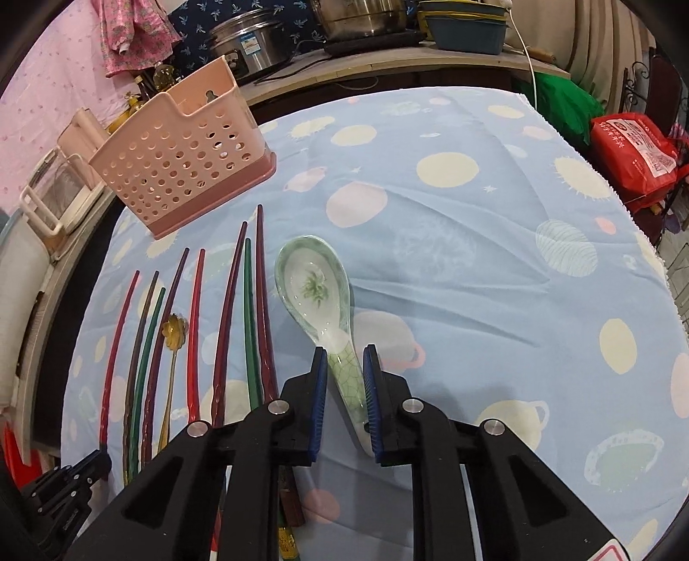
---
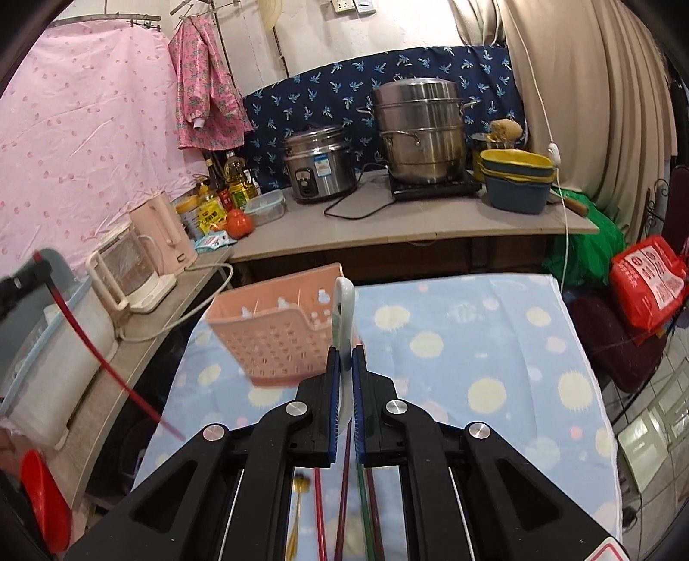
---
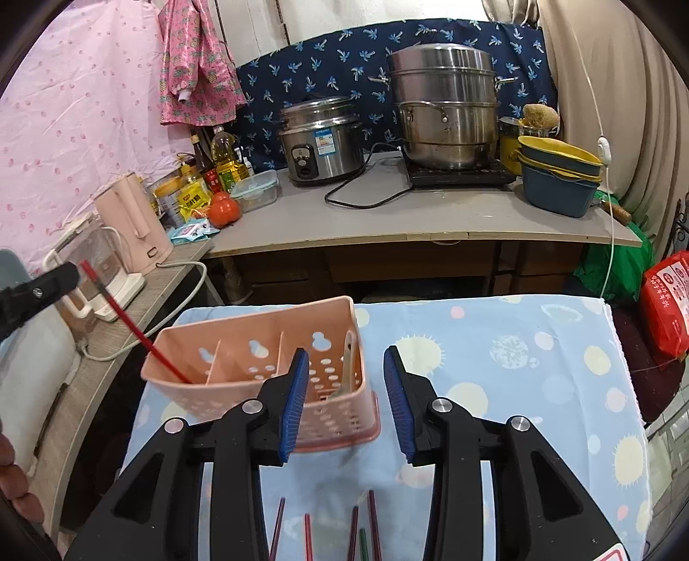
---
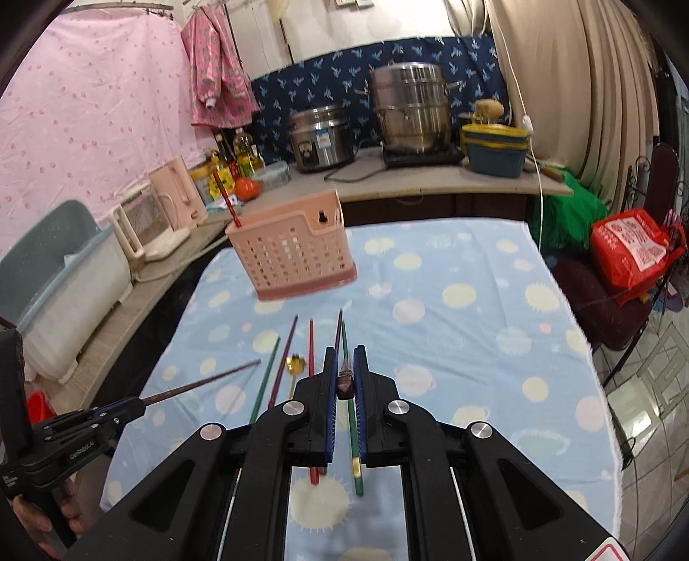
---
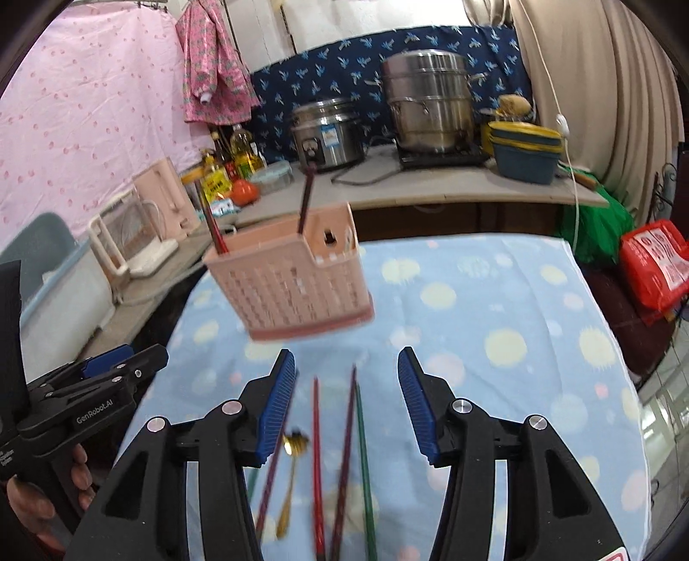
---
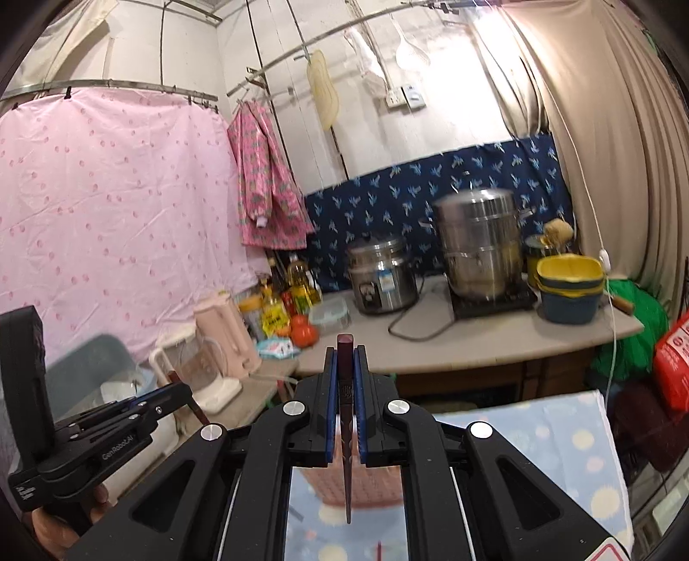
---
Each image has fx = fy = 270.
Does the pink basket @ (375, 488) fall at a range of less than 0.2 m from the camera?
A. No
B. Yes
A.
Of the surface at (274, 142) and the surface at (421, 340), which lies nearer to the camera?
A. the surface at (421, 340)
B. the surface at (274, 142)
A.
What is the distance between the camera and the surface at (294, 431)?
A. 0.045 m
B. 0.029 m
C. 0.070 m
C.
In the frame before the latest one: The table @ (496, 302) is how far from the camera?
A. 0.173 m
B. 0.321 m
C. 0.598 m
B.
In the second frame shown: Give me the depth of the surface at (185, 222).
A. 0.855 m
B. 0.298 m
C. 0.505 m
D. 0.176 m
A.
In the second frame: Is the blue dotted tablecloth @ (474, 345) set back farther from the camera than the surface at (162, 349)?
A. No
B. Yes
A.
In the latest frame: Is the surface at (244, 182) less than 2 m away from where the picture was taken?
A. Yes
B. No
A.
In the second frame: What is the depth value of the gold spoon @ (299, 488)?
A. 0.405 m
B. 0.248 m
B.
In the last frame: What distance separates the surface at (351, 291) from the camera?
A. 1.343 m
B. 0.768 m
A.
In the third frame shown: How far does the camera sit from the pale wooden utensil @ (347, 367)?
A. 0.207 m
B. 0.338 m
A.
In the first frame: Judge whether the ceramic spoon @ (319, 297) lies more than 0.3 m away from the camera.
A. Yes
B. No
B.
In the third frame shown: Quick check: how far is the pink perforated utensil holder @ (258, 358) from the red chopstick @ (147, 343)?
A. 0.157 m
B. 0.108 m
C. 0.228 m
B.
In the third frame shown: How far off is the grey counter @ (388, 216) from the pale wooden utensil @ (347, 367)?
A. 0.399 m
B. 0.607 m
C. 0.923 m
A.
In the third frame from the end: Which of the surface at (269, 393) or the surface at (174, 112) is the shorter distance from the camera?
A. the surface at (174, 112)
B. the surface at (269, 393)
B.
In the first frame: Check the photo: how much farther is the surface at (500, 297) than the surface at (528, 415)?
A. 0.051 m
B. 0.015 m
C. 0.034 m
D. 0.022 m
C.
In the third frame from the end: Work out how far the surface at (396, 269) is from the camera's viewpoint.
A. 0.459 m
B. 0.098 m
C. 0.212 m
A.
